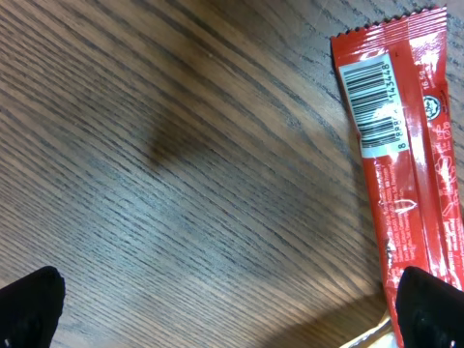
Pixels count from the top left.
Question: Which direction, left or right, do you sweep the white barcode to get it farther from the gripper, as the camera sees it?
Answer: right

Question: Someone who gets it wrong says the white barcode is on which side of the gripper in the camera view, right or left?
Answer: left

